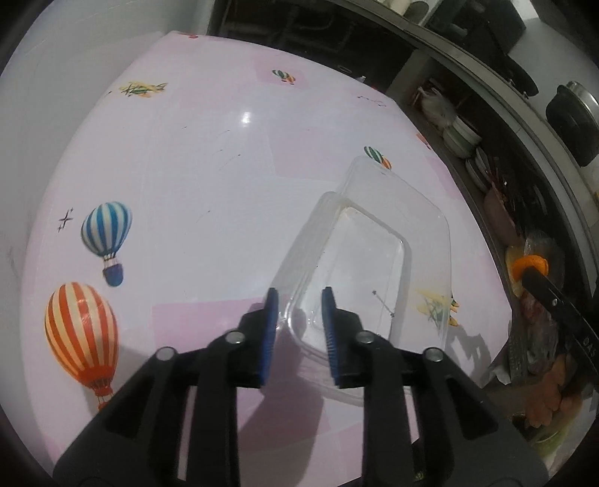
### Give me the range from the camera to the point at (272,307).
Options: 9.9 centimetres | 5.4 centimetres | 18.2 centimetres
9.9 centimetres

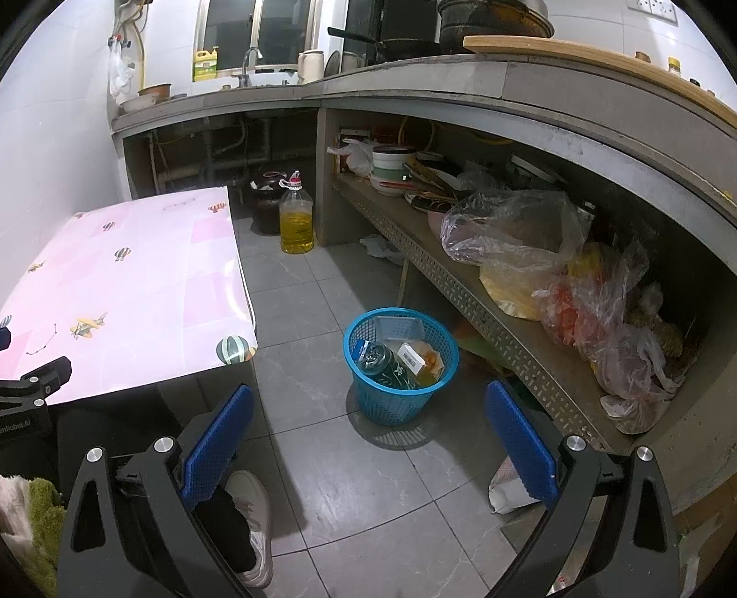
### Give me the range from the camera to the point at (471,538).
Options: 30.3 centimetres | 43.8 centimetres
43.8 centimetres

